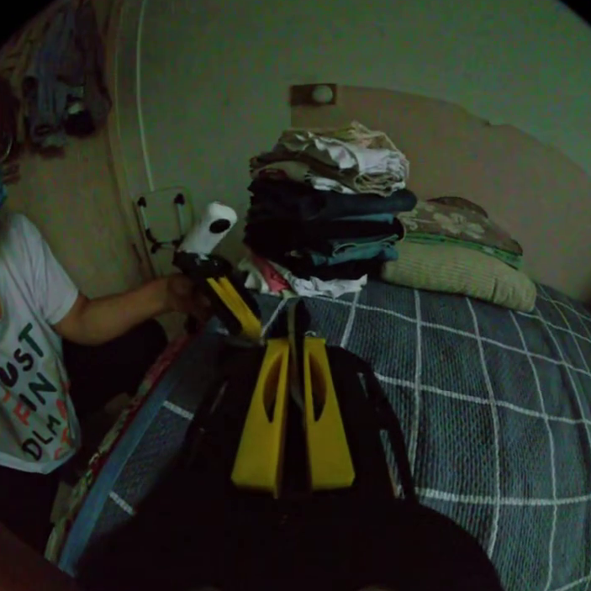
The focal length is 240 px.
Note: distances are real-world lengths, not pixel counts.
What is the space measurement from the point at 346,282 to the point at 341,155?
33.4 centimetres

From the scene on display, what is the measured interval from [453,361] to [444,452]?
23.2 cm

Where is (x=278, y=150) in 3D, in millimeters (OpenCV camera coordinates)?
(-44, -357, 533)

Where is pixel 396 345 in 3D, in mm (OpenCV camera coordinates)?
(230, 107, 498)

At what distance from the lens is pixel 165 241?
1604mm

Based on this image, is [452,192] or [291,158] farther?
[452,192]

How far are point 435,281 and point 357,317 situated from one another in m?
0.288

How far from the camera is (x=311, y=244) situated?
53.2 cm

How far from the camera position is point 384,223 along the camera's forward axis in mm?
569

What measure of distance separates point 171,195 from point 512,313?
1891 millimetres

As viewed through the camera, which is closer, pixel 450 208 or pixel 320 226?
pixel 320 226

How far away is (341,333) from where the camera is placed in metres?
0.529

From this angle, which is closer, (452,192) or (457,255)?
(457,255)

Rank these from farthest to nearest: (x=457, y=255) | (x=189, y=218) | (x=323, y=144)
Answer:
(x=189, y=218), (x=457, y=255), (x=323, y=144)

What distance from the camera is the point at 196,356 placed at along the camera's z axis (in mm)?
477

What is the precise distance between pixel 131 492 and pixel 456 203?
131.7 cm

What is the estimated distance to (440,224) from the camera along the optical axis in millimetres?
678

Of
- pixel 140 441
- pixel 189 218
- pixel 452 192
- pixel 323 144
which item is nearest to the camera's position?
pixel 140 441

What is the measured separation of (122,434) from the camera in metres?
0.327

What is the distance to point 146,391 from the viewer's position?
422mm

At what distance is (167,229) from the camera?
61.14 inches

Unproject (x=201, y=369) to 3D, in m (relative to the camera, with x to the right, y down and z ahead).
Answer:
(-0.196, 0.145, 0.448)

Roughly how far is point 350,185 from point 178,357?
507 mm
